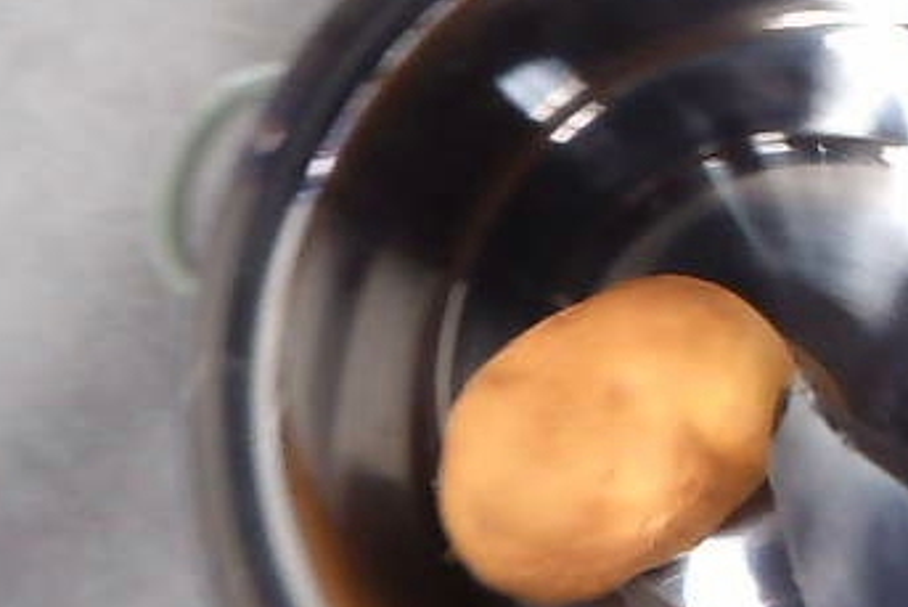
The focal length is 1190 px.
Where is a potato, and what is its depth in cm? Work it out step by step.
Pixel: (615, 436)
Endpoints: (442, 523), (788, 350)
Span in the image = √((788 − 442)² + (523 − 350)²) = 387 px
True span ≈ 8.9 cm
Depth = focal length × true span ÷ span in the image = 1190 × 8.9 ÷ 387 = 27.4 cm
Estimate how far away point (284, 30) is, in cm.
48.8
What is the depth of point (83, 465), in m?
0.472
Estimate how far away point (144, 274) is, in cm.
48.6
